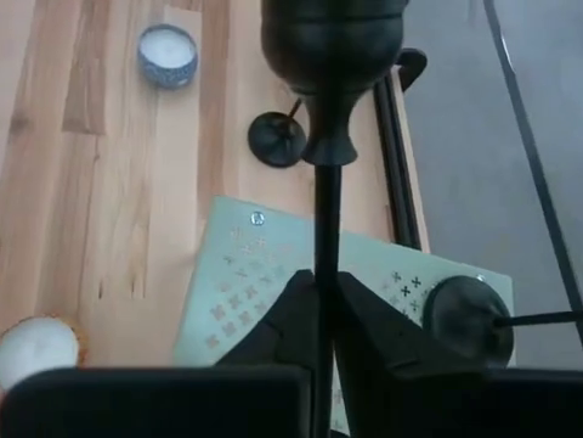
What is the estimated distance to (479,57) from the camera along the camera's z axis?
2.094 meters

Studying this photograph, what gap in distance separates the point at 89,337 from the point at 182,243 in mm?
114

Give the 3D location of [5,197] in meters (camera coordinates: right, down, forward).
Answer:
(-0.257, -0.019, 0.348)

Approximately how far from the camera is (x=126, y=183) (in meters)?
0.387

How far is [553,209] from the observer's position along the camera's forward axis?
1.850 metres

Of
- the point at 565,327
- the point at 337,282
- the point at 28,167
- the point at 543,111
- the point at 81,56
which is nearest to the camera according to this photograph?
the point at 337,282

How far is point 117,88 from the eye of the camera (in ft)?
1.368

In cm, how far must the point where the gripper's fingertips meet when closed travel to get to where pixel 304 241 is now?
14.5

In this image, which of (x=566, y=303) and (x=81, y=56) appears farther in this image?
(x=566, y=303)

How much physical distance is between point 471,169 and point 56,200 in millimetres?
1763

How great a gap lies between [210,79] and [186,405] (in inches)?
18.40

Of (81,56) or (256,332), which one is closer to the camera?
(256,332)

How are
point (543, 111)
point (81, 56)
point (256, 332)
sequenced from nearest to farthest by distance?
point (256, 332) < point (81, 56) < point (543, 111)

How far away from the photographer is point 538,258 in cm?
171.1

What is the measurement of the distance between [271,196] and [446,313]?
0.232 meters

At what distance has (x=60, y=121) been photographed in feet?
1.268

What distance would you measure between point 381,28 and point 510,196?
6.491ft

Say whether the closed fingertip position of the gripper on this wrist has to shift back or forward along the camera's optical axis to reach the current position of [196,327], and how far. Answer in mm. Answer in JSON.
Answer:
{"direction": "forward", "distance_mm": 109}

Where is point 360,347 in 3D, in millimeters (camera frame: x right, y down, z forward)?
(13, 24, 72)

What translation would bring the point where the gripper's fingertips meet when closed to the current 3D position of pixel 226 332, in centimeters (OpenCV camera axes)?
(-4.6, 4.6, 11.3)

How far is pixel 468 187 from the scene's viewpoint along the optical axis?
172.4 centimetres

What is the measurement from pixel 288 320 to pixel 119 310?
0.318 metres

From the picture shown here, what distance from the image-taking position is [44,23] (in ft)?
1.359

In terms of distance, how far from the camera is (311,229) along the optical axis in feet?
0.848

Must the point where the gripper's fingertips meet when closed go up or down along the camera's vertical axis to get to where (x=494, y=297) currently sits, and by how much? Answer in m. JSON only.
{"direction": "down", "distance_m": 0.034}

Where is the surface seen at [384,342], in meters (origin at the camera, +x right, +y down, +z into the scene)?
(0.016, 0.021, 0.067)

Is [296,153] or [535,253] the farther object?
[535,253]
